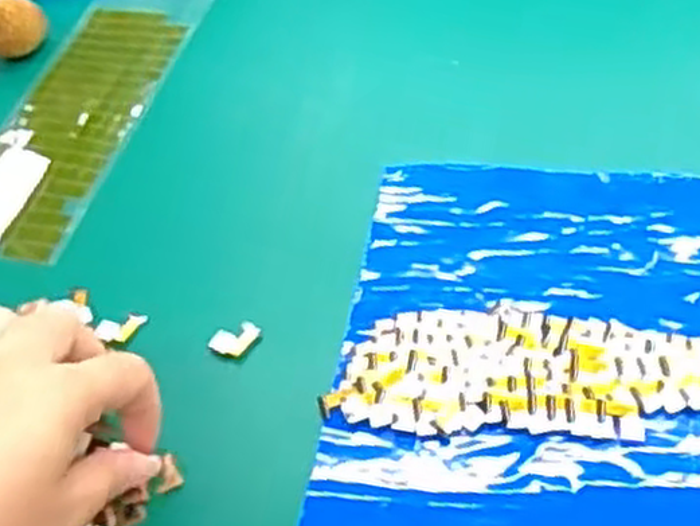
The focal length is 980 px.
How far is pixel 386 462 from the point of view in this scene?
14.94 inches

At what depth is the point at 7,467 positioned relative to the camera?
12.48 inches

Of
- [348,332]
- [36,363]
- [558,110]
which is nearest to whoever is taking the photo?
[36,363]

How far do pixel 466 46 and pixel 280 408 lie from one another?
0.232 m

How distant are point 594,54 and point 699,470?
0.786 ft

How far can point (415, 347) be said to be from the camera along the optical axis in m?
0.404

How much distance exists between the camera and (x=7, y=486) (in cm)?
31.6

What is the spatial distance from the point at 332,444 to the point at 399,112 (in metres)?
0.185

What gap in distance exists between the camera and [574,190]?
1.463 ft

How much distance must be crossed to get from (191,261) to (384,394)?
0.120 m

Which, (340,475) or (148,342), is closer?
(340,475)

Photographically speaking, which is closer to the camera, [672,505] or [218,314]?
[672,505]

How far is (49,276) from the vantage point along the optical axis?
0.462 m

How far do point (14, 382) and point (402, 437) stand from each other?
0.459 feet

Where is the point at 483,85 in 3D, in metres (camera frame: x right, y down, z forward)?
(0.070, -0.093, 0.501)

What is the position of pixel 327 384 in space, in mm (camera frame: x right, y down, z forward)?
(-8, 48, 402)

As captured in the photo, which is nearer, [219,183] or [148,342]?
[148,342]

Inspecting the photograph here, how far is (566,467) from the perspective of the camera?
366mm

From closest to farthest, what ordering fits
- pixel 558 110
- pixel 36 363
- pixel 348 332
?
pixel 36 363 → pixel 348 332 → pixel 558 110

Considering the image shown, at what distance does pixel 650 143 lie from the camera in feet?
1.502

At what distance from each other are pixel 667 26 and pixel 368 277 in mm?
225

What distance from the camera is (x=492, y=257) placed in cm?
43.2

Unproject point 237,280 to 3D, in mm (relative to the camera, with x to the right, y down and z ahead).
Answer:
(-49, 7, 446)
